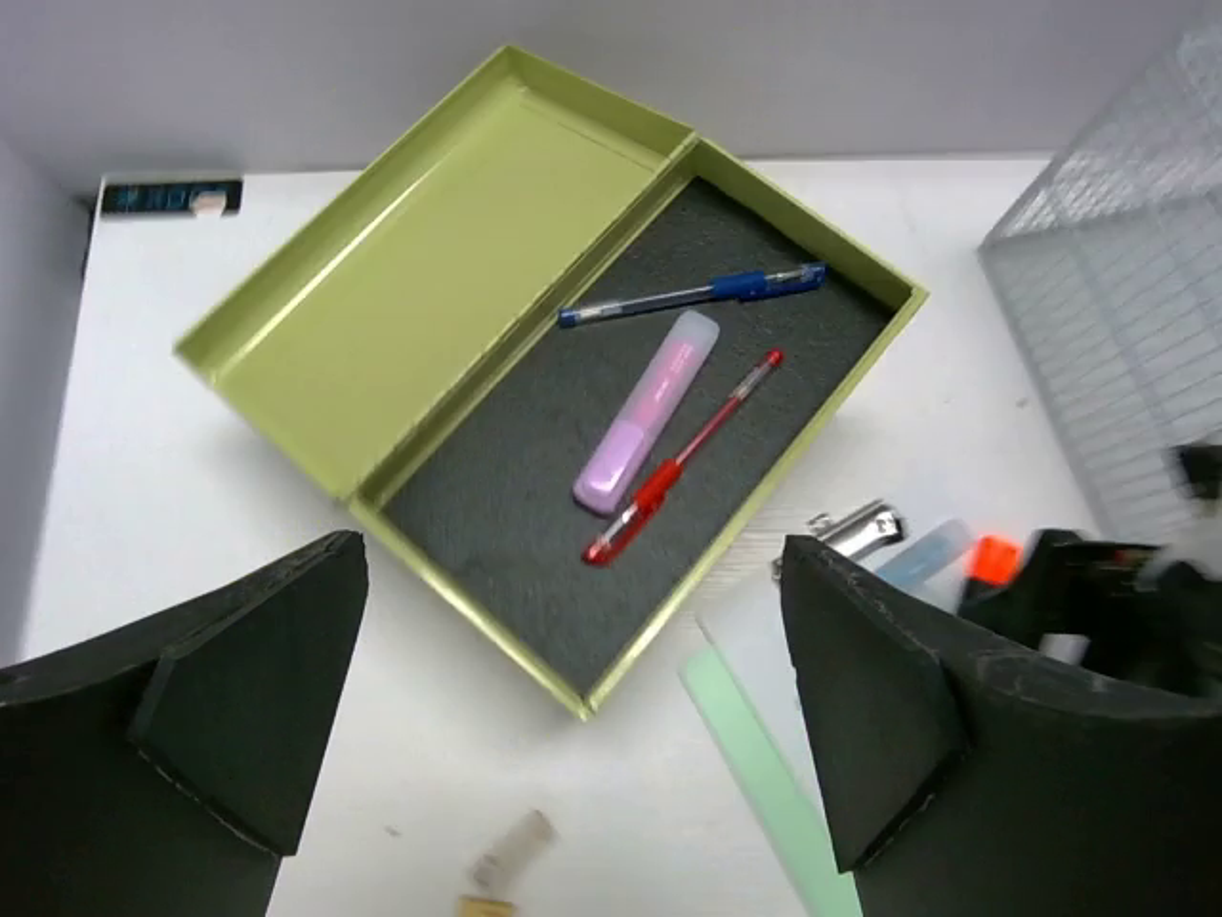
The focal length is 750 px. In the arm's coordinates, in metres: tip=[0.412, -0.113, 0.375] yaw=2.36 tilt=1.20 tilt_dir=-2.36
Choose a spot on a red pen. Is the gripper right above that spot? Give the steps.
Red pen: pixel (604, 549)
Spot straight below the gripper: (575, 642)
Error right in the image: about 0.013 m
Error up in the image: about 0.044 m
Image right, in the arm's axes = (cos(yaw), sin(yaw)) = (cos(2.36), sin(2.36)) = (-0.710, 0.704)
Image up, in the arm's axes = (-sin(yaw), cos(yaw)) = (-0.704, -0.710)
Move = error right * image right + error up * image up = 0.013 * (-0.710, 0.704) + 0.044 * (-0.704, -0.710) = (-0.040, -0.022) m
Goal = tip + move = (0.412, -0.113) + (-0.040, -0.022) = (0.372, -0.135) m
Distance to move = sqrt((-0.040)^2 + (-0.022)^2) = 0.046 m
Lined up (within 0.02 m)? 0.046 >= 0.02, so no
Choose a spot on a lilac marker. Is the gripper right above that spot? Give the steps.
Lilac marker: pixel (613, 467)
Spot straight below the gripper: (575, 642)
Error right in the image: about 0.017 m
Error up in the image: about 0.082 m
Image right, in the arm's axes = (cos(yaw), sin(yaw)) = (cos(2.36), sin(2.36)) = (-0.710, 0.704)
Image up, in the arm's axes = (-sin(yaw), cos(yaw)) = (-0.704, -0.710)
Move = error right * image right + error up * image up = 0.017 * (-0.710, 0.704) + 0.082 * (-0.704, -0.710) = (-0.070, -0.046) m
Goal = tip + move = (0.412, -0.113) + (-0.070, -0.046) = (0.342, -0.159) m
Distance to move = sqrt((-0.070)^2 + (-0.046)^2) = 0.084 m
Lined up (within 0.02 m)? 0.084 >= 0.02, so no
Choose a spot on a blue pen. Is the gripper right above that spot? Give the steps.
Blue pen: pixel (753, 285)
Spot straight below the gripper: (575, 642)
Error right in the image: about 0.093 m
Error up in the image: about 0.187 m
Image right, in the arm's axes = (cos(yaw), sin(yaw)) = (cos(2.36), sin(2.36)) = (-0.710, 0.704)
Image up, in the arm's axes = (-sin(yaw), cos(yaw)) = (-0.704, -0.710)
Move = error right * image right + error up * image up = 0.093 * (-0.710, 0.704) + 0.187 * (-0.704, -0.710) = (-0.198, -0.067) m
Goal = tip + move = (0.412, -0.113) + (-0.198, -0.067) = (0.214, -0.180) m
Distance to move = sqrt((-0.198)^2 + (-0.067)^2) = 0.209 m
Lined up (within 0.02 m)? 0.209 >= 0.02, so no
